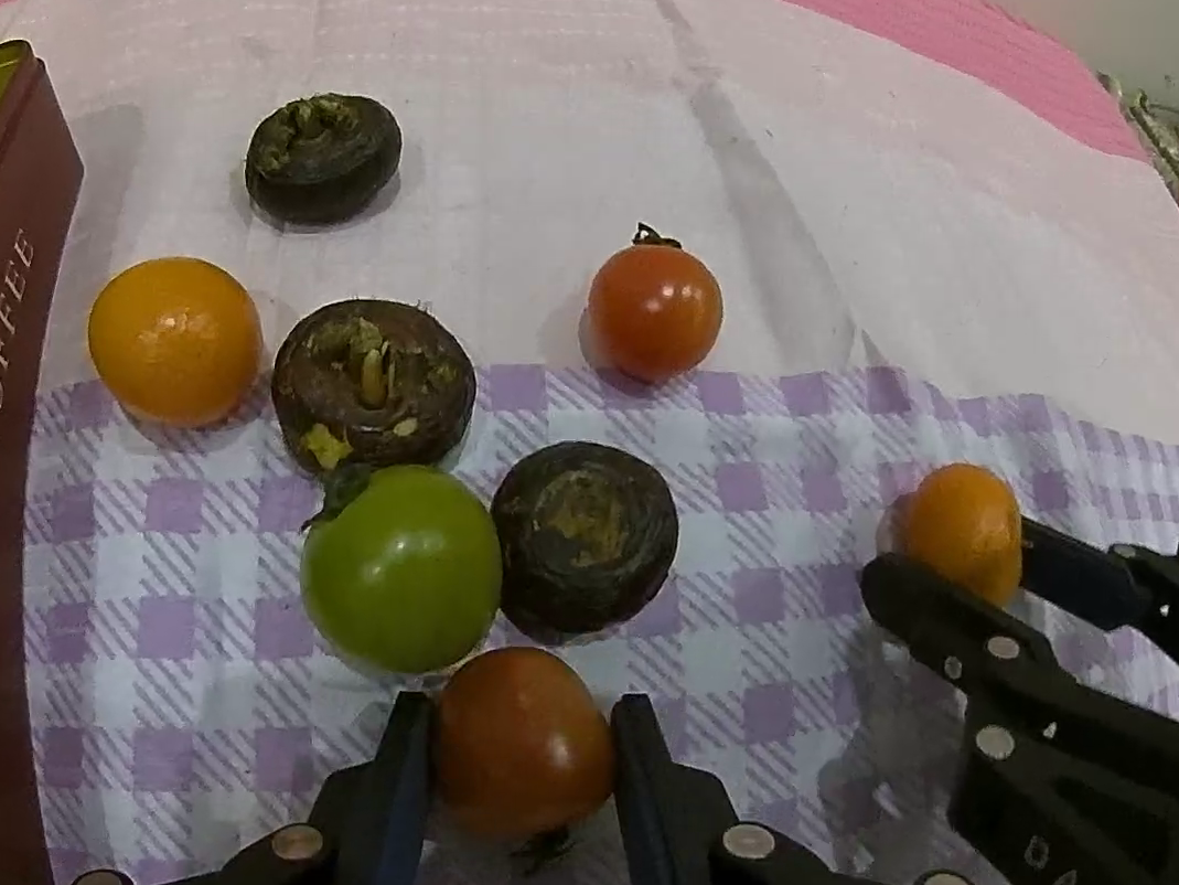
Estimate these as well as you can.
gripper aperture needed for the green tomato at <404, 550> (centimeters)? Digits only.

3

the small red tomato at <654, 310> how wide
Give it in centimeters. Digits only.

3

